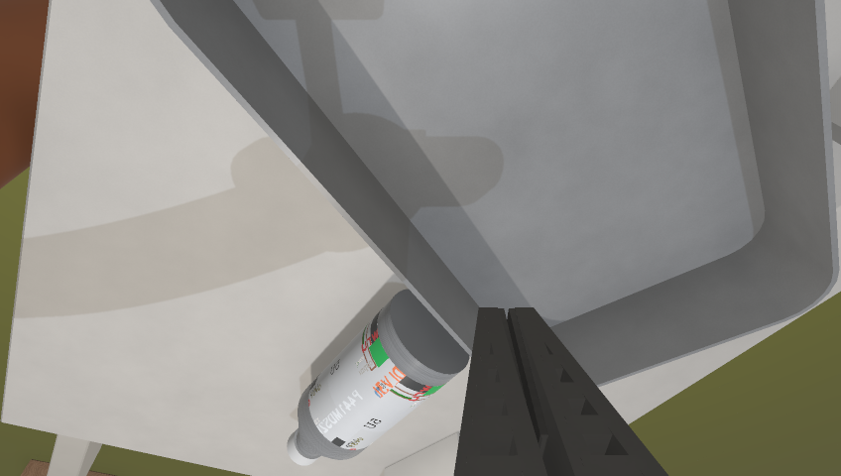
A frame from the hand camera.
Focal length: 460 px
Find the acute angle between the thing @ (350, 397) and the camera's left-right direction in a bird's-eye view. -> approx. 54°
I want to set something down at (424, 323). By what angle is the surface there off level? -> approx. 90°
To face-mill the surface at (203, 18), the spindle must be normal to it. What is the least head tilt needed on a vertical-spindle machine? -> approx. 90°
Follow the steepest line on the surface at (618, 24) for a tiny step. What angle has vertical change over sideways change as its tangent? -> approx. 0°
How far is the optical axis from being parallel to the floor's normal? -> approx. 38°
